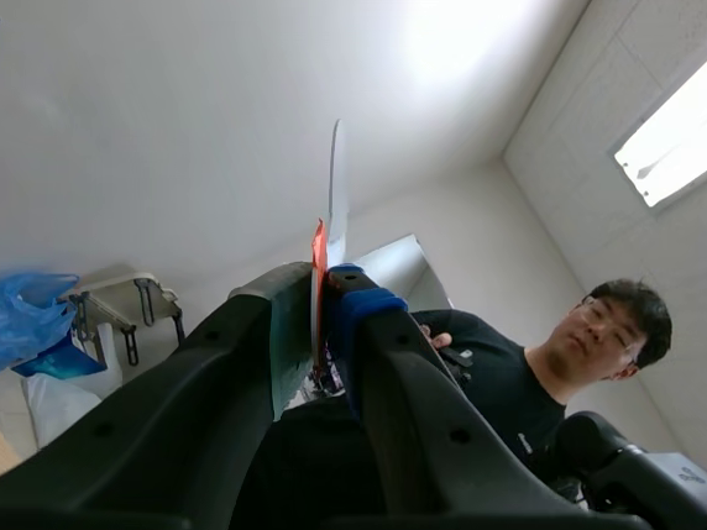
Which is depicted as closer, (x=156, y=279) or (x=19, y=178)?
(x=19, y=178)

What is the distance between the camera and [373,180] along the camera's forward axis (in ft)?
7.54

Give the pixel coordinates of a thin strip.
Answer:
[336, 185]

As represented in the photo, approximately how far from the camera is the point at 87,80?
1180mm

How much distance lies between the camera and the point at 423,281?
2.74 metres

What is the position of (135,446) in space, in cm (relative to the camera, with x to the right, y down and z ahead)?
(-2.8, 2.3, 6.1)

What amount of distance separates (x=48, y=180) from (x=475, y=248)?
76.31 inches

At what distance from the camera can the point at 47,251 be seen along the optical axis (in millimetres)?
1710

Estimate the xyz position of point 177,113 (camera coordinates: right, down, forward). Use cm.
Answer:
(-50.5, -43.6, 139.9)

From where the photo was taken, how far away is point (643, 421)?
2.38 m

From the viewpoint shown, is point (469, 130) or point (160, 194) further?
point (469, 130)

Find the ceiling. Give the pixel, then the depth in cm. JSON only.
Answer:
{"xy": [213, 75], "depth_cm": 132.8}

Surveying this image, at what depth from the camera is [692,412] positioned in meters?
2.15

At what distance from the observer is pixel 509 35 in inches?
67.31

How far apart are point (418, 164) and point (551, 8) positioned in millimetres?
876

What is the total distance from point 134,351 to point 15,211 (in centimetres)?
114.4

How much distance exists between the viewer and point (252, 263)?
8.352 ft

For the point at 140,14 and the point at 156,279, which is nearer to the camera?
the point at 140,14

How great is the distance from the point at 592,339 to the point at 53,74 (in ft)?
4.27
